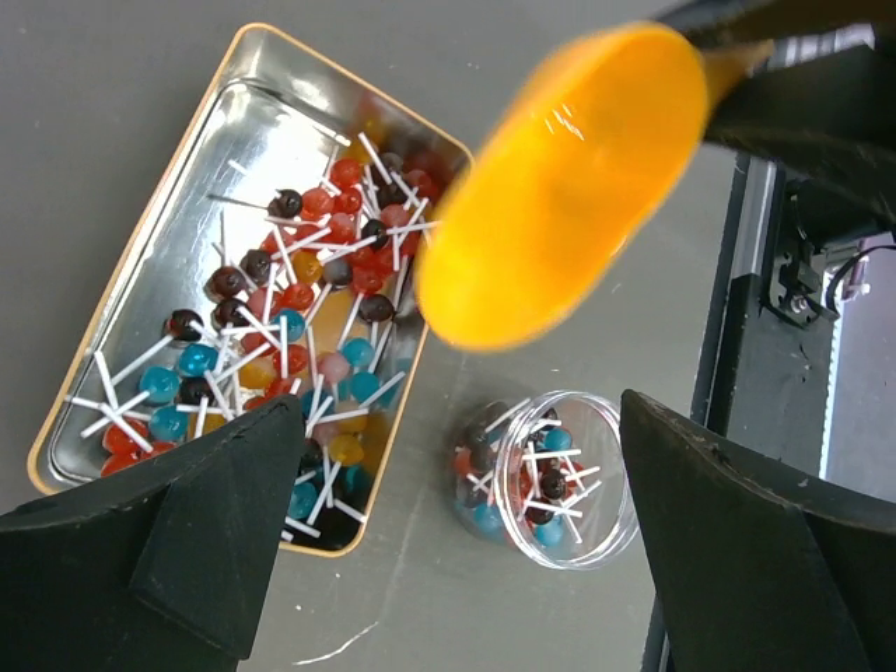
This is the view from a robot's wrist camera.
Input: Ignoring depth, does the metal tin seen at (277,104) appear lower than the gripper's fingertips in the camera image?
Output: No.
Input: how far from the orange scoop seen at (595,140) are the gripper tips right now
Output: Looks like 9.3cm.
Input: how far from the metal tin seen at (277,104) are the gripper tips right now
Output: Looks like 19.8cm.
